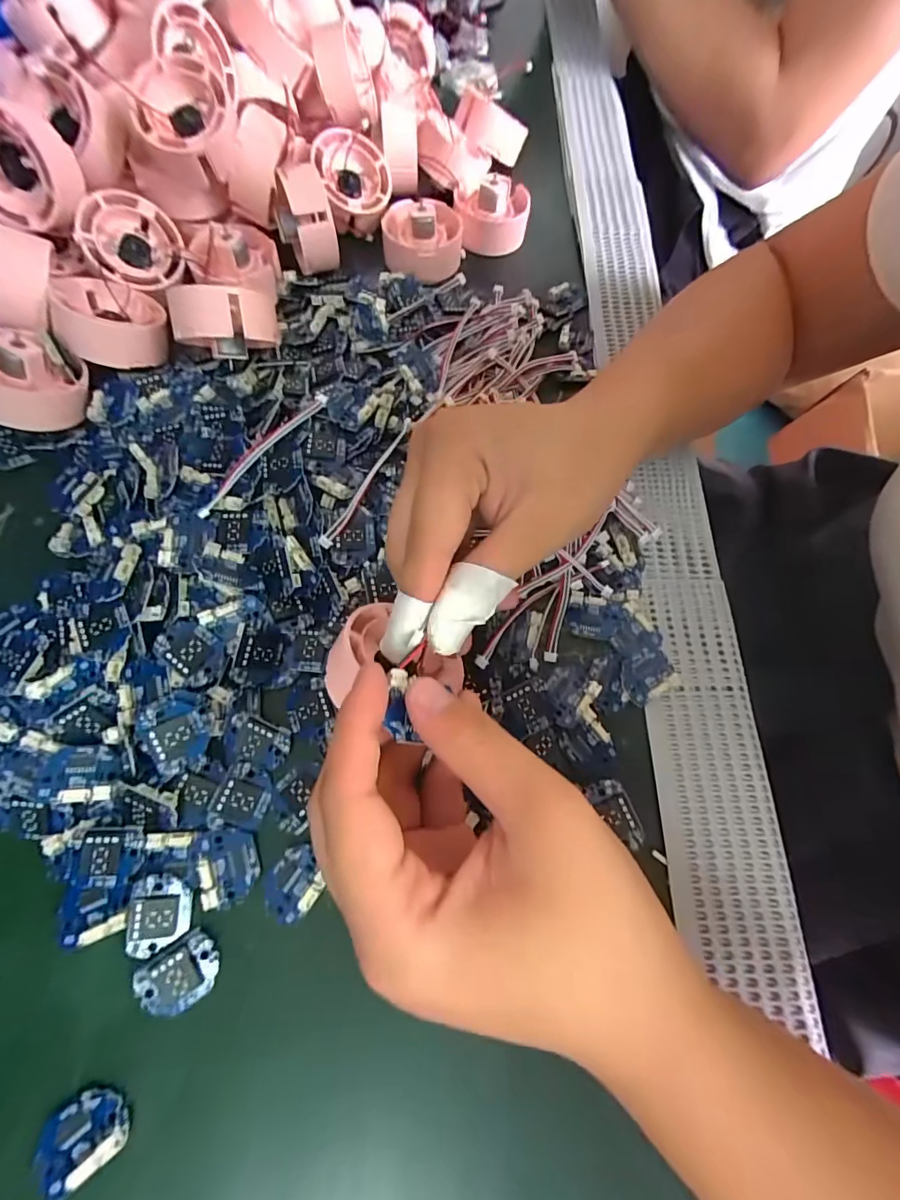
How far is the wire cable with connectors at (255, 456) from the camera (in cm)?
24.2
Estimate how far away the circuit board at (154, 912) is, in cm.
18.7
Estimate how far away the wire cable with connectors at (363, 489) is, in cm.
24.8
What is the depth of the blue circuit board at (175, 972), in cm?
18.4
